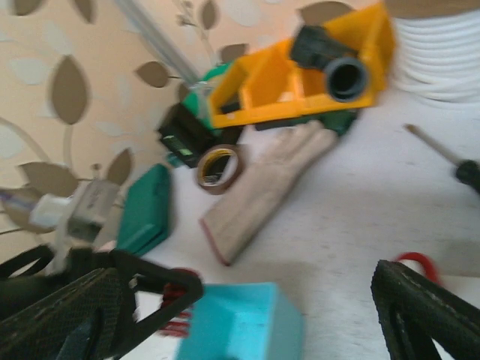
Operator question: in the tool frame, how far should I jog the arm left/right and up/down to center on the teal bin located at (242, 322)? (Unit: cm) 0.2 to the right, 23.3 down
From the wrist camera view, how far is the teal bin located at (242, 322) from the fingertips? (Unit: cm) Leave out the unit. 28.2
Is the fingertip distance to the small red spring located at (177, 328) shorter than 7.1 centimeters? no
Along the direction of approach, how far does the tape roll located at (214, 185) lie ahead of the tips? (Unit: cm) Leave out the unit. 39.2
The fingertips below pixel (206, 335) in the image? no
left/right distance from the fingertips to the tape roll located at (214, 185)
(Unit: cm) 5.1 to the left
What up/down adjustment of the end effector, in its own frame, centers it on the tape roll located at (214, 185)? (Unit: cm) 17.5 down
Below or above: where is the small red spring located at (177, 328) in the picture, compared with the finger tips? below
